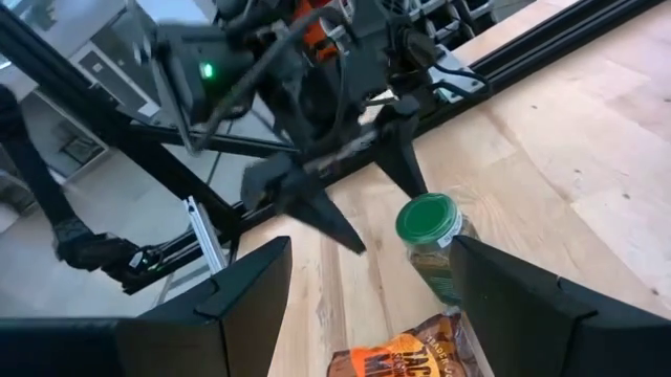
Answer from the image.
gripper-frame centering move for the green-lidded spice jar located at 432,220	Right 0.054 m; down 0.044 m
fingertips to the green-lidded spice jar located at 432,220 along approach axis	0.113 m
